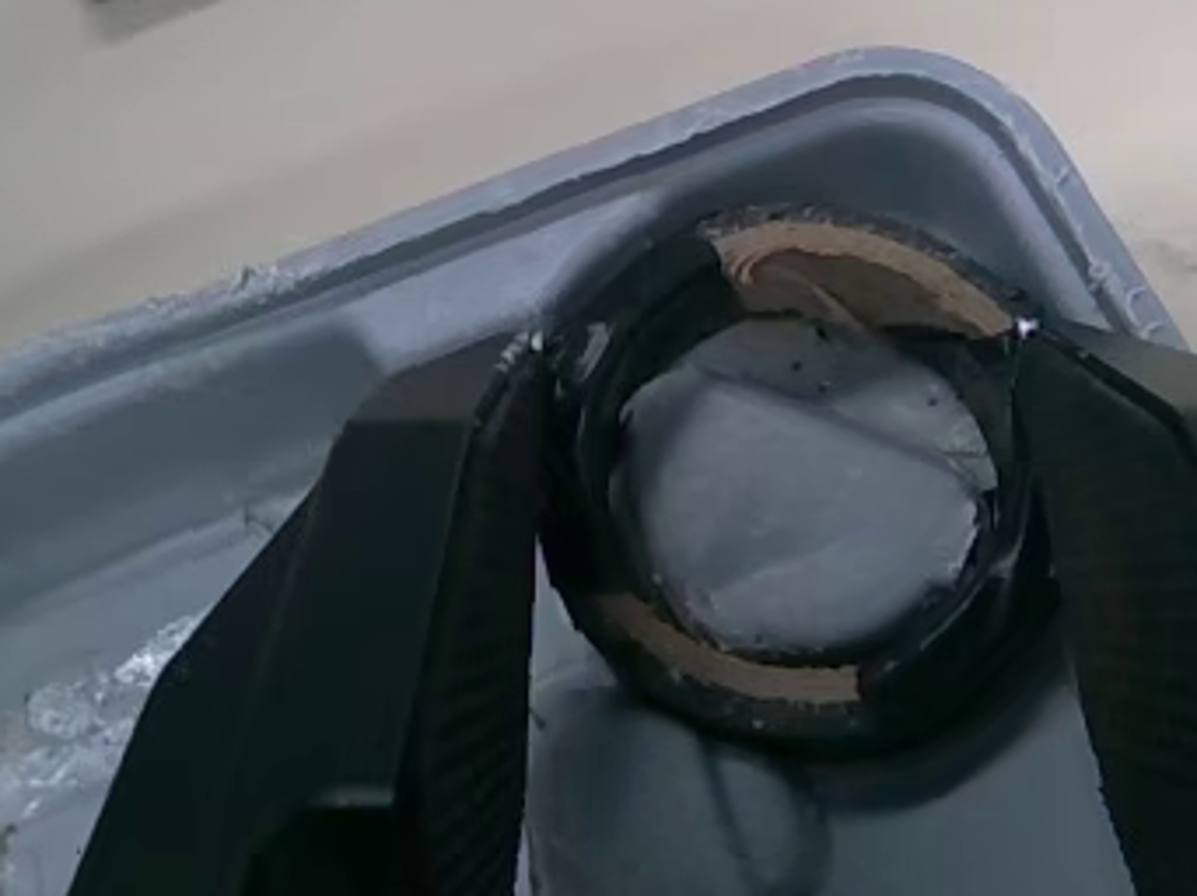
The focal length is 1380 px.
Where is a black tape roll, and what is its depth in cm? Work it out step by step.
Pixel: (887, 281)
Edge pixels: (798, 208), (798, 750)
Apparent size = 750 − 208 = 542 px
Actual size ≈ 4.3 cm
Distance = focal length × actual size / apparent size = 1380 × 4.3 / 542 = 10.9 cm
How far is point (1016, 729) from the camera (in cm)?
10.2
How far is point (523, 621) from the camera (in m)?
0.100
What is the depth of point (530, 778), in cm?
10.6
